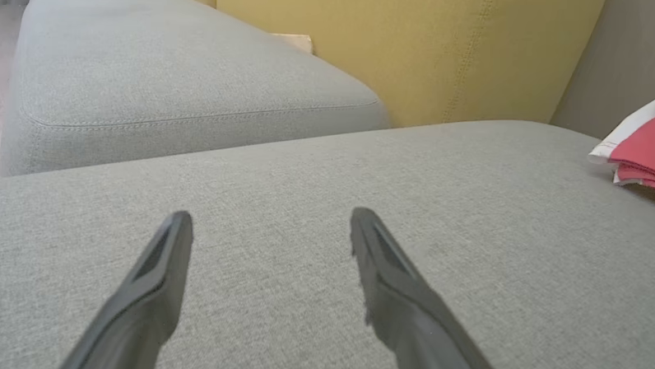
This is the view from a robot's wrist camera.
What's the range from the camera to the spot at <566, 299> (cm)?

22.0

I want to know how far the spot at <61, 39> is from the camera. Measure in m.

0.621

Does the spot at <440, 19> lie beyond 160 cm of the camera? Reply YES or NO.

NO

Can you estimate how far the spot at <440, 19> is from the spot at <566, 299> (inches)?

20.8

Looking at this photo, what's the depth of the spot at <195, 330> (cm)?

15.6

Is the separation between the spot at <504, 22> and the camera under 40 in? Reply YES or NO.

YES

